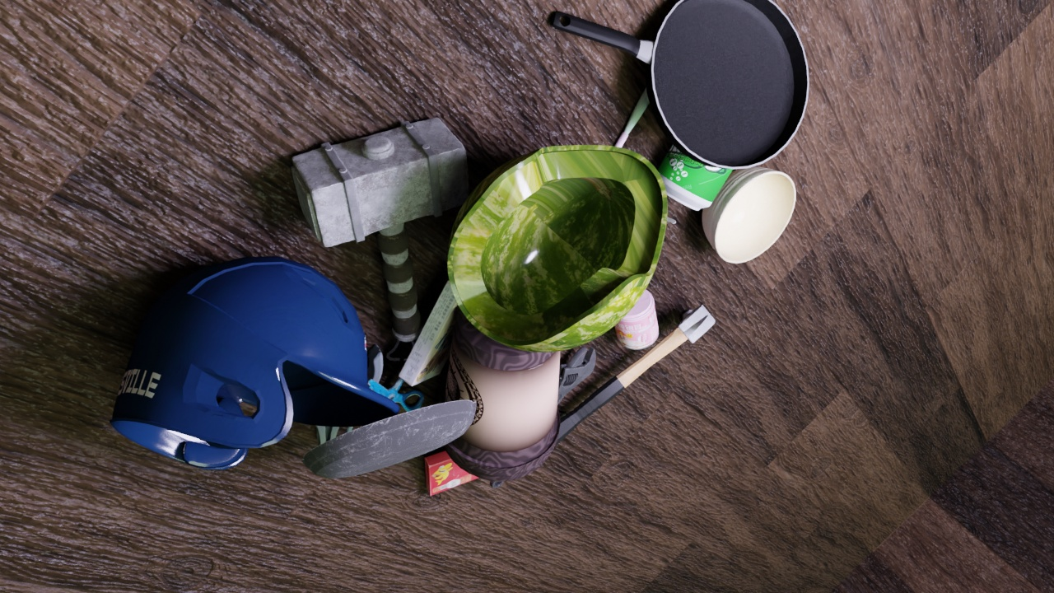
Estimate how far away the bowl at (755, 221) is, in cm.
113.7
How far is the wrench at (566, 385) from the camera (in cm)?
119.1
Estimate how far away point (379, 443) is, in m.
0.934
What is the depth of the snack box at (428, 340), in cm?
98.9
